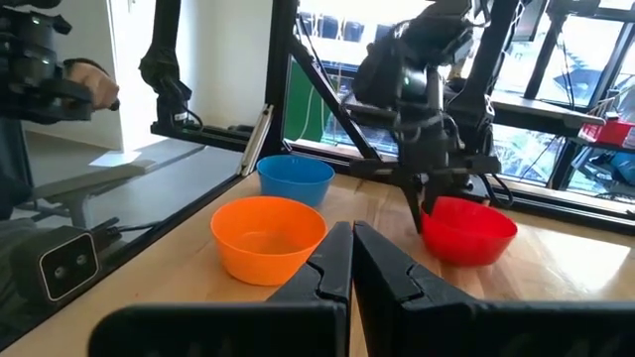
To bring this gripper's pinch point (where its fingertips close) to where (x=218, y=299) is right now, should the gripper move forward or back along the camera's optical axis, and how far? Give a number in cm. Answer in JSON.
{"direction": "forward", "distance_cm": 17.5}

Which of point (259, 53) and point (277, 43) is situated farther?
point (259, 53)

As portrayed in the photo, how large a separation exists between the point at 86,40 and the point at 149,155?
974 mm

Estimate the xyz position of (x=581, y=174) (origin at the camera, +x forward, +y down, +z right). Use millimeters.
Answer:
(2817, -43, 2301)

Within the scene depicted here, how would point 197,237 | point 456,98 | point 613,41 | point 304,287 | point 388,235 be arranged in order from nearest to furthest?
point 304,287 < point 197,237 < point 388,235 < point 456,98 < point 613,41

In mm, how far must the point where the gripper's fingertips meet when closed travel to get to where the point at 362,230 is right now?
14

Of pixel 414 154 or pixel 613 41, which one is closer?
pixel 414 154

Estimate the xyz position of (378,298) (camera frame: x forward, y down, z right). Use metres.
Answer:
(0.072, 0.027, 0.012)

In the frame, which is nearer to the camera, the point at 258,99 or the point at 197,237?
the point at 197,237

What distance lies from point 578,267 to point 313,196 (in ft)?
1.210

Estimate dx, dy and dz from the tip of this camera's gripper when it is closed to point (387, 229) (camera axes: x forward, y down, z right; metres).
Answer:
(0.339, 0.052, 0.079)

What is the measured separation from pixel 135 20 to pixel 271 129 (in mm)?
2608

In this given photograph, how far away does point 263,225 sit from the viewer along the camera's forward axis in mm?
383

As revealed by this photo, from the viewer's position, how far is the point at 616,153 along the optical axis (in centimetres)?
239.8

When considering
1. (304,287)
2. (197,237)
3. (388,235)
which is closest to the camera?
(304,287)

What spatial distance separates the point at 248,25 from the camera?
3263 mm

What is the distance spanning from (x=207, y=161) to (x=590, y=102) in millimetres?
3499

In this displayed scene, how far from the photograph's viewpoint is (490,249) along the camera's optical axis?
0.372m

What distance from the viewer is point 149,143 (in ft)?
9.563

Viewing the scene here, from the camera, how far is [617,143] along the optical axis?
1.841m

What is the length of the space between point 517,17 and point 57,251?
658 mm

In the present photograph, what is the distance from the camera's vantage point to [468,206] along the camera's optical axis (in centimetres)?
46.6

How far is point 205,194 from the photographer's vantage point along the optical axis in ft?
1.531

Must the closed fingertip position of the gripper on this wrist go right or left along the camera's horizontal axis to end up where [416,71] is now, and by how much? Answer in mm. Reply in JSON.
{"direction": "right", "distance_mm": 98}

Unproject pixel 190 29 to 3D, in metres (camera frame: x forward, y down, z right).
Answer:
(3.397, -1.602, -1.417)

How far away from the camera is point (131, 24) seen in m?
2.491

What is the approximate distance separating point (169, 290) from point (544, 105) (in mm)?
1265
